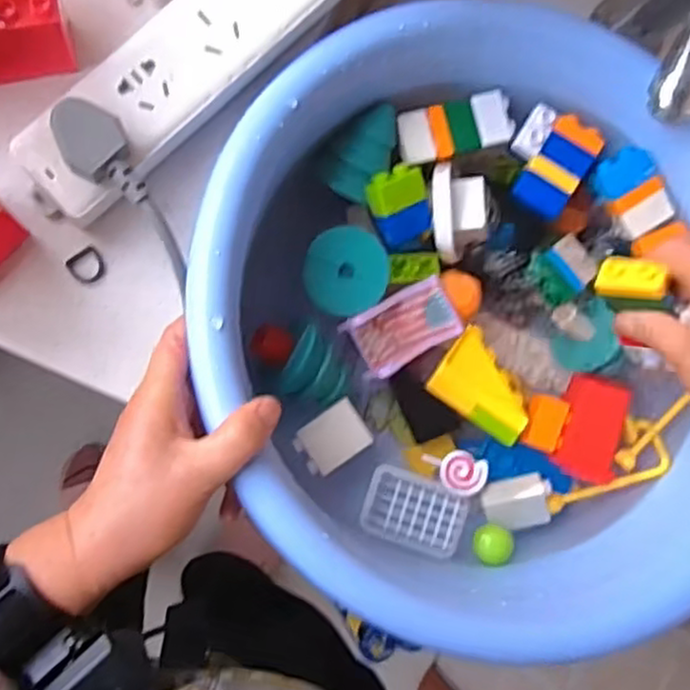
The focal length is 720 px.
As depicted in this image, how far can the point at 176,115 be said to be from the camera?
0.36 meters

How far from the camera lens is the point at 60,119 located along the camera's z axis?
331mm

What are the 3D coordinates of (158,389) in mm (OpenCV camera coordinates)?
(-91, 21, 341)

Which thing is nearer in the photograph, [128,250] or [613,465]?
[128,250]

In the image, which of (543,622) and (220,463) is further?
(543,622)

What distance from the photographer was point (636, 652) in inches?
35.26

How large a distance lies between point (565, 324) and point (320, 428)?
16.9cm

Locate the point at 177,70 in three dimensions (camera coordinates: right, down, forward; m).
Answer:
(-0.089, -0.143, 0.366)

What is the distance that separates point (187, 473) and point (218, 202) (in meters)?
0.14

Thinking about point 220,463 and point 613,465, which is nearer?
point 220,463

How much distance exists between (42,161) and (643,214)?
1.243ft

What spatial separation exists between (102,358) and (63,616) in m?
0.13

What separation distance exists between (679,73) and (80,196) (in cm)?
34.9

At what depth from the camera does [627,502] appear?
0.48 metres

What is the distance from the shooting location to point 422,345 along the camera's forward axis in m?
0.47

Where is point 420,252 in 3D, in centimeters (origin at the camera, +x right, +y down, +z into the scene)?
(4.5, -6.0, 47.2)

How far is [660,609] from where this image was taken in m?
0.40

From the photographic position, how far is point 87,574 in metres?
0.32

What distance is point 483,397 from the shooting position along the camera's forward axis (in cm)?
46.5

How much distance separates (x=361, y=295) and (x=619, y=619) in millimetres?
221

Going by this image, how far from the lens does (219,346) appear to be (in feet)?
1.16

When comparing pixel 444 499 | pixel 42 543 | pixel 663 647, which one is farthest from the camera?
pixel 663 647

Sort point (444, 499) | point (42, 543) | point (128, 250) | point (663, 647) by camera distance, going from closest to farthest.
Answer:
point (42, 543)
point (128, 250)
point (444, 499)
point (663, 647)
